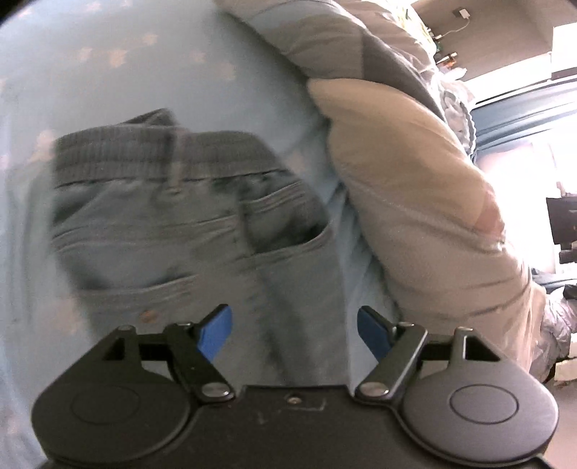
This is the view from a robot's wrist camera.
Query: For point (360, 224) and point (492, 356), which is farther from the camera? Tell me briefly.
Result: Of point (360, 224) and point (492, 356), the one farther from the camera is point (360, 224).
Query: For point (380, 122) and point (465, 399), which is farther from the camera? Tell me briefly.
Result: Of point (380, 122) and point (465, 399), the one farther from the camera is point (380, 122).
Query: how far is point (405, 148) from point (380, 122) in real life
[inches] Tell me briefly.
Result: Point (380, 122) and point (405, 148) are 1.6 inches apart.
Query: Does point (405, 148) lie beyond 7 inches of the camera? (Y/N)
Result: Y
